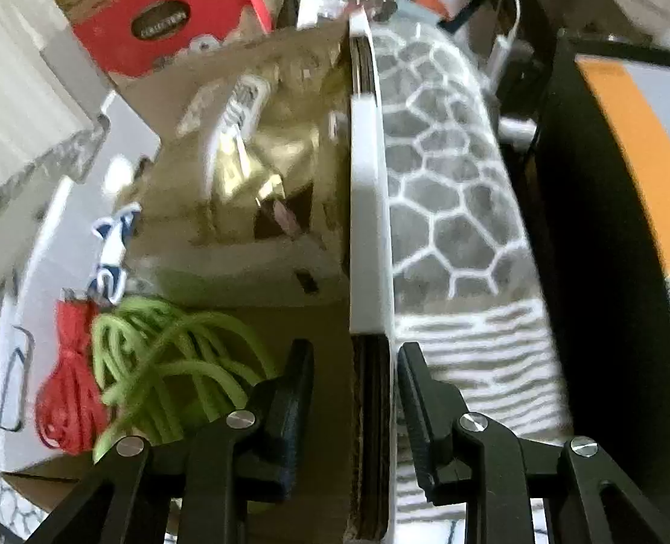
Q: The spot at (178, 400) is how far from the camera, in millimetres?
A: 148 mm.
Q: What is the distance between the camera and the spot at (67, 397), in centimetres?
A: 14 cm.
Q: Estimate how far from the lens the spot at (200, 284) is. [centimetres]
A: 15 cm.
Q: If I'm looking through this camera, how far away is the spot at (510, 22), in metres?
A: 0.44 m.
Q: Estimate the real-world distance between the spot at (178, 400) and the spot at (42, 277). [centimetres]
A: 10 cm.
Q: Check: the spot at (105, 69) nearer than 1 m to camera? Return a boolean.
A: True
